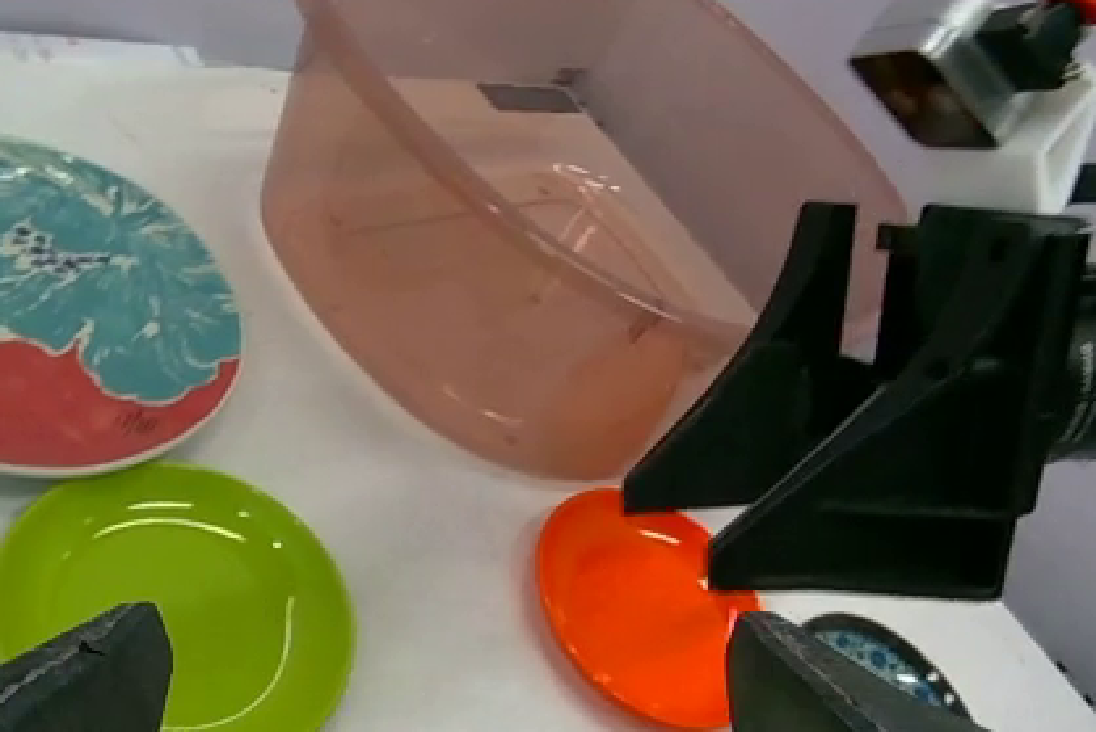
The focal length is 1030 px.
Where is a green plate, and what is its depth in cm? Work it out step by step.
Pixel: (245, 586)
Edges: (35, 501), (322, 721)
Apparent span = √((322 - 35)² + (721 - 501)²) = 362 px
True span ≈ 15.1 cm
Distance = focal length · true span / apparent span = 1030 · 15.1 / 362 = 43.0 cm
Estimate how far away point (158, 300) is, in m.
0.527
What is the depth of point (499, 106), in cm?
84.4
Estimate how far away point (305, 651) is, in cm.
45.3
